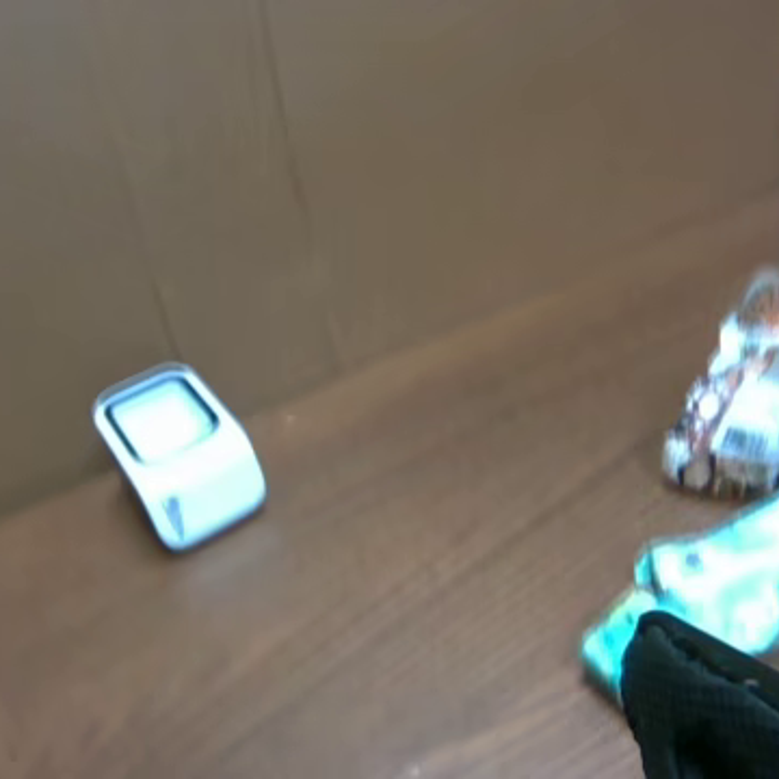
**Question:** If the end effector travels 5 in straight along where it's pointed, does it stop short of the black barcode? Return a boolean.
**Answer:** True

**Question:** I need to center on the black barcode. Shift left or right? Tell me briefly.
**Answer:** Right!

